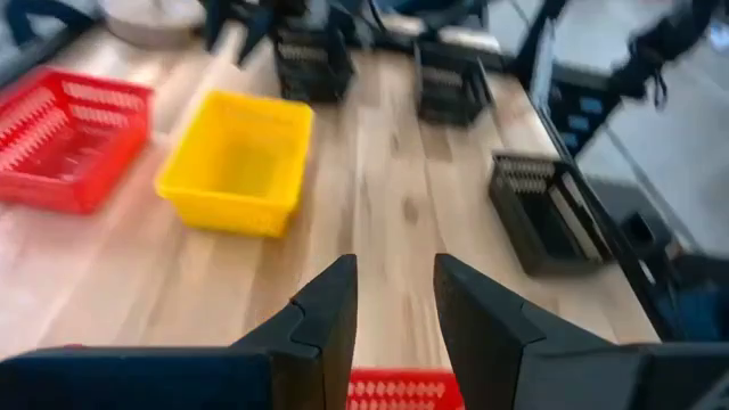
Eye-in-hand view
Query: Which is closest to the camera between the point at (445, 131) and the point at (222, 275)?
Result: point at (222, 275)
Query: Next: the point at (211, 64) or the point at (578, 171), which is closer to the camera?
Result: point at (578, 171)
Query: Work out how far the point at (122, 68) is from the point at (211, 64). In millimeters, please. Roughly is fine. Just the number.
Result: 114
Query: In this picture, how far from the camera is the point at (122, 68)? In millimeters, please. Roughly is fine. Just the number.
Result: 494
